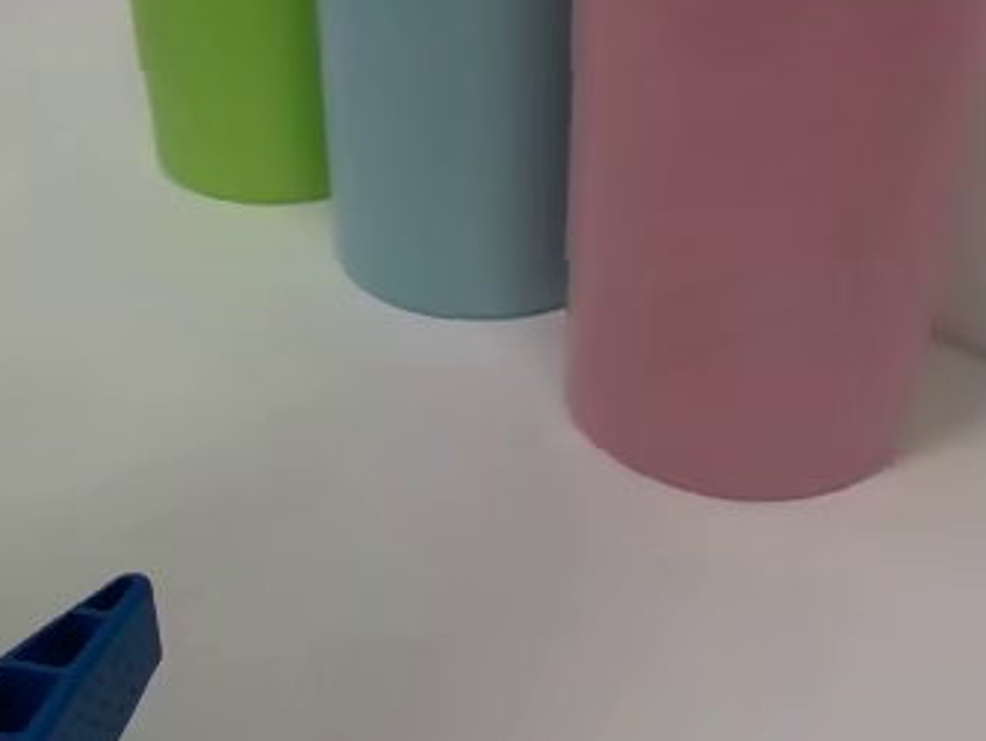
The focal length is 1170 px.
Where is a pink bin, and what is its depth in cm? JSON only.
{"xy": [771, 104], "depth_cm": 37.2}
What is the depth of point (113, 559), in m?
0.412
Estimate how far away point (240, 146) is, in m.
0.636
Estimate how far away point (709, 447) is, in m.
0.447
